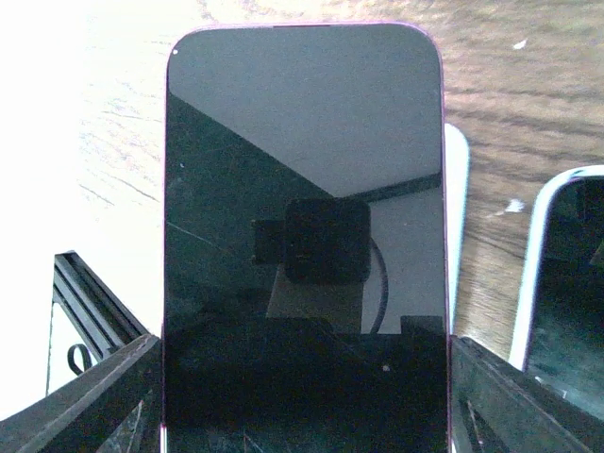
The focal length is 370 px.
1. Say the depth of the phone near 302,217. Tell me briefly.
The depth is 8.8 centimeters.
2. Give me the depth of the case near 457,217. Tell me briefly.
Roughly 14.5 centimeters.
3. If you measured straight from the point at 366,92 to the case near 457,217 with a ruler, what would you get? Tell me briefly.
Around 7.9 centimeters, point to point.
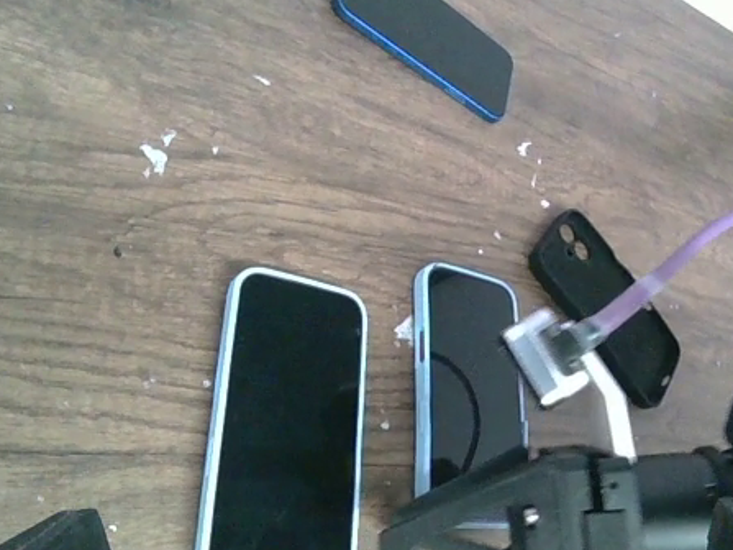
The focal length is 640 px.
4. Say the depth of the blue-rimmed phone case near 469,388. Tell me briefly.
The depth is 37.2 centimeters.
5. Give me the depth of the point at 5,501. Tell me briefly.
Roughly 25.0 centimeters.
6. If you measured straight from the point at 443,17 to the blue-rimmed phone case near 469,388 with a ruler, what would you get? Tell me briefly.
Around 27.4 centimeters, point to point.
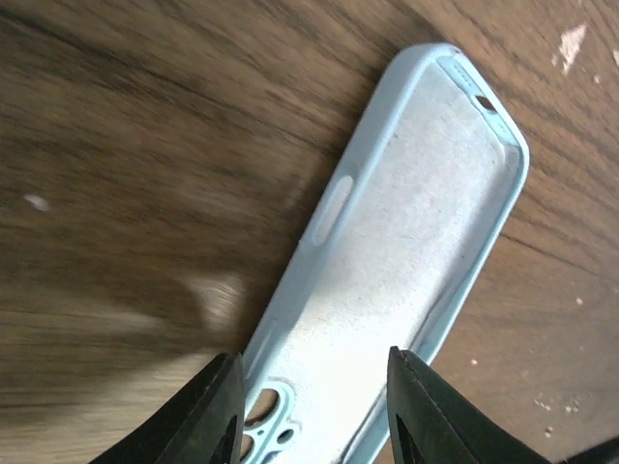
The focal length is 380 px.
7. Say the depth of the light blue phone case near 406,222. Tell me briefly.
The depth is 12.6 centimeters.
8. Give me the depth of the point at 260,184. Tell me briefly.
Roughly 9.5 centimeters.
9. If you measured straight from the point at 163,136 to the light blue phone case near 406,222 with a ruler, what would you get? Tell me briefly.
Around 8.0 centimeters, point to point.
